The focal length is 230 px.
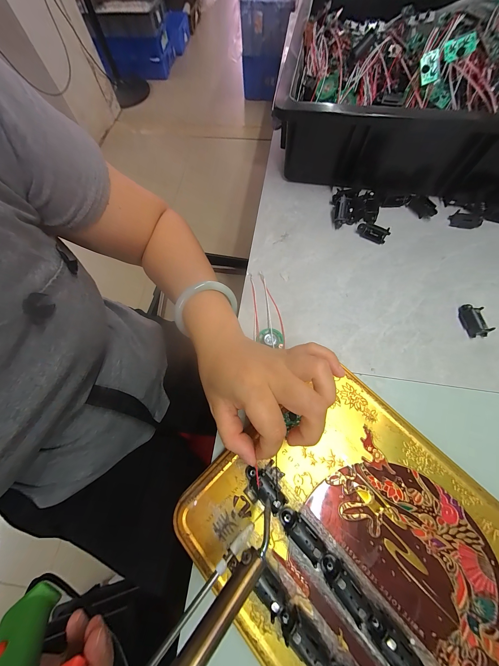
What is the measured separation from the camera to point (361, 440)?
19.6 centimetres

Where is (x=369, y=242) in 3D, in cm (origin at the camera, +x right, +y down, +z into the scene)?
(15.0, -11.2, 29.1)

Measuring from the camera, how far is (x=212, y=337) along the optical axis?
203 millimetres

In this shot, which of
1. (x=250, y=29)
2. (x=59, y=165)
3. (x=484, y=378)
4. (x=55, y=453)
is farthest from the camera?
(x=250, y=29)

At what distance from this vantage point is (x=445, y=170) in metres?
0.280

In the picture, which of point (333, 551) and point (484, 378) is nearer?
point (333, 551)

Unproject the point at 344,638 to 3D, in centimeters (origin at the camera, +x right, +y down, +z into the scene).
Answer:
(6.2, 19.8, 15.2)

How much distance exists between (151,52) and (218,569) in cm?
290.9

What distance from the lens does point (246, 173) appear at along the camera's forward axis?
6.173 feet

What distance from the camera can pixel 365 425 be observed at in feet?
0.658

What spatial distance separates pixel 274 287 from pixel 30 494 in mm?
385

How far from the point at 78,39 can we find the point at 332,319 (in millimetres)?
2220

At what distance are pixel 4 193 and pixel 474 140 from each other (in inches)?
16.12

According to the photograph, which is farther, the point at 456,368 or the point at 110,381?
the point at 110,381

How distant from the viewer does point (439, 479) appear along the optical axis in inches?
7.23

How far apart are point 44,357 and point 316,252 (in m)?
0.294

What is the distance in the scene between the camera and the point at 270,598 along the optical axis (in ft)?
0.500

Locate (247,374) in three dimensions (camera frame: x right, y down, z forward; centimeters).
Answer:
(-0.2, 2.8, 15.7)

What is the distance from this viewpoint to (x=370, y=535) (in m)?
0.171

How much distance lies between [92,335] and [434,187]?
44.3 cm

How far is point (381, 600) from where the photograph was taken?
6.22 inches

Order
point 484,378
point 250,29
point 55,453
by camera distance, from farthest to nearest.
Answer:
point 250,29 → point 55,453 → point 484,378

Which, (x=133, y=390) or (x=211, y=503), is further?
(x=133, y=390)
